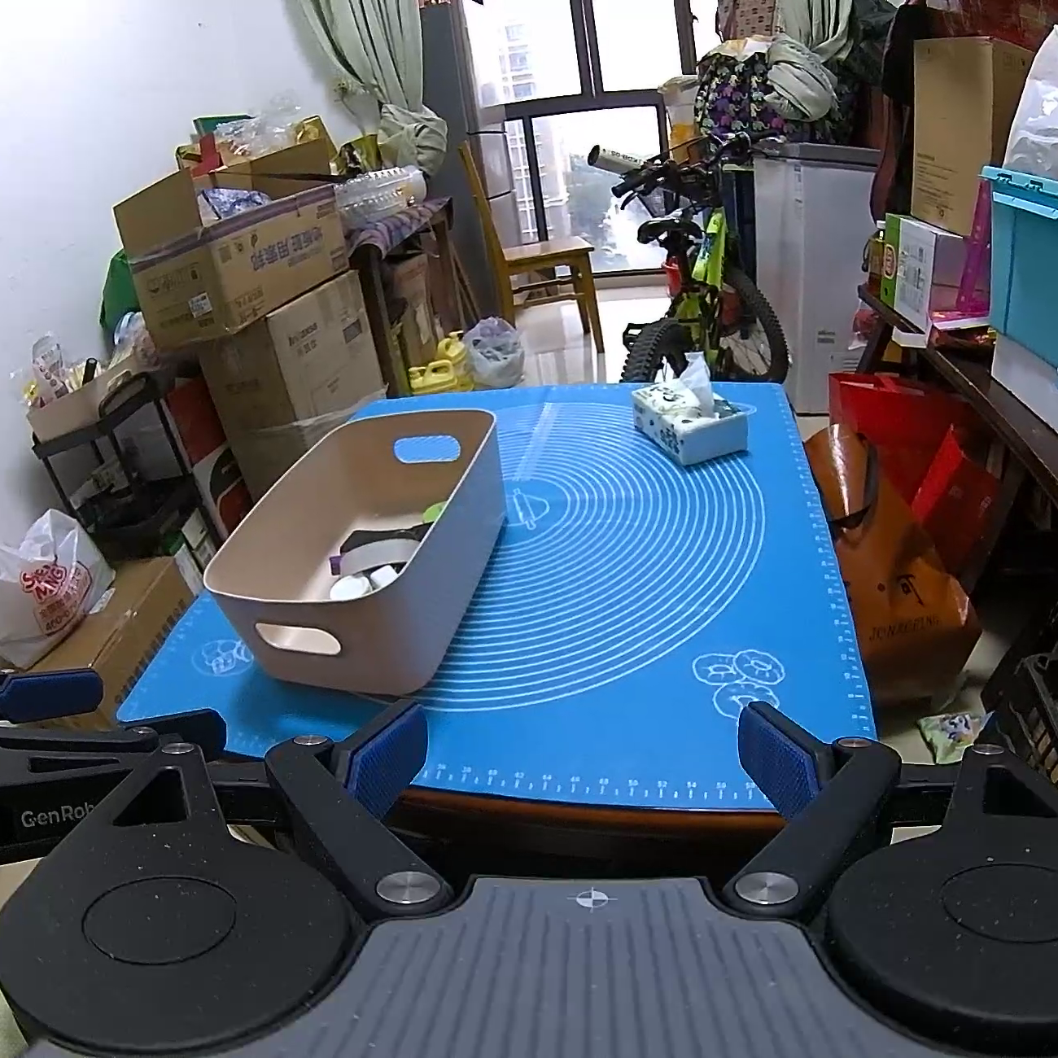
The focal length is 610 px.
[request] Can I get the width of the tissue box in cm?
[reply] 10.5cm
[request] How far is the beige bin at (465, 522) to the blue mat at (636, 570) in cm?
[reply] 16.6cm
[request] How much distance separates the camera from the tissue box in cm?
[reply] 67.9cm
